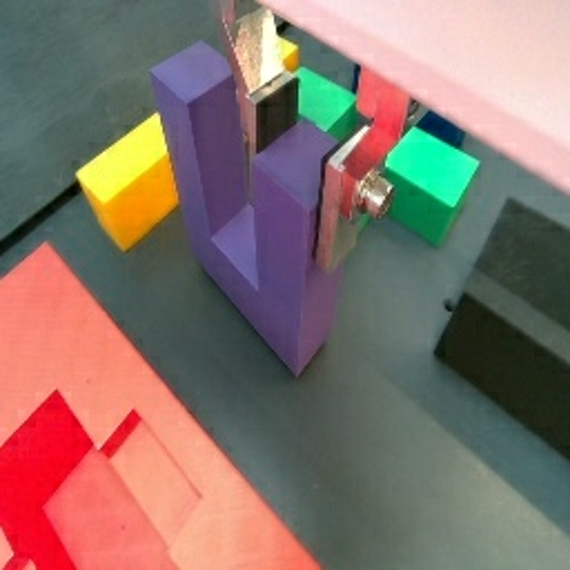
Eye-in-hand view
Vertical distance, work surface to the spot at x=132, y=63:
4 centimetres
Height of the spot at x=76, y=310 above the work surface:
5 centimetres
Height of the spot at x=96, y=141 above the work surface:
2 centimetres
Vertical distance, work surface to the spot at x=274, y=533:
5 centimetres
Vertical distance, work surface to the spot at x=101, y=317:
5 centimetres
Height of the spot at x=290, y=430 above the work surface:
0 centimetres
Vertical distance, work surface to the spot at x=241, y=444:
0 centimetres
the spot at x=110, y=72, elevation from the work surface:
4 centimetres
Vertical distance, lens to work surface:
19 centimetres
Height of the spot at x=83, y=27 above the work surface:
6 centimetres
